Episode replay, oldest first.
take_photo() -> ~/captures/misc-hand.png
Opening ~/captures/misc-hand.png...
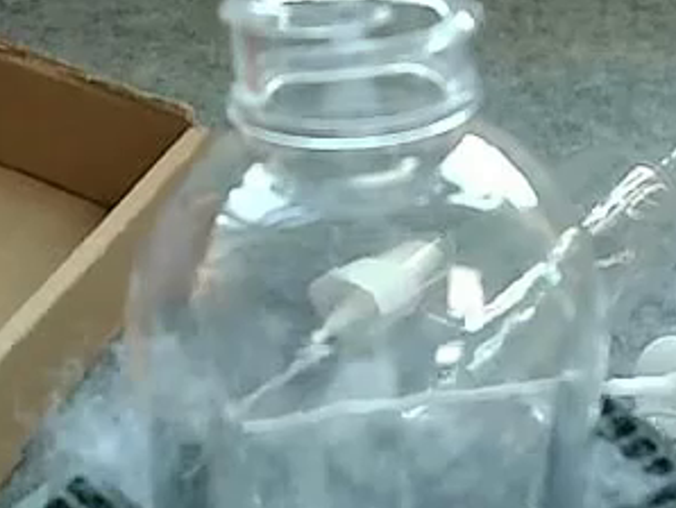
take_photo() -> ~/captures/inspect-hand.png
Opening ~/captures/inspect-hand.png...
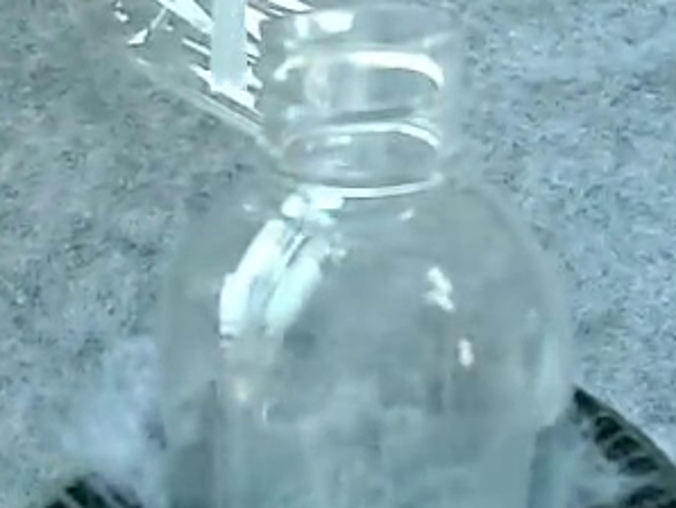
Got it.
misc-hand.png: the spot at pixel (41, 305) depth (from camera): 8.3 in.
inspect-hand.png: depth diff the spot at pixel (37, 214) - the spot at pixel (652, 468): 6.0 in.
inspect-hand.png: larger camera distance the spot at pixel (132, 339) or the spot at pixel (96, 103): The spot at pixel (96, 103).
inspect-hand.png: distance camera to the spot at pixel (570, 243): 10.0 in.
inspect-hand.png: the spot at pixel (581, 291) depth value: 9.6 in.
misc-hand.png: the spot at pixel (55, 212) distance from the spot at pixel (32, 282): 1.1 in.
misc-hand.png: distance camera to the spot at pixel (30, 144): 11.4 in.
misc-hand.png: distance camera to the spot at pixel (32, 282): 10.6 in.
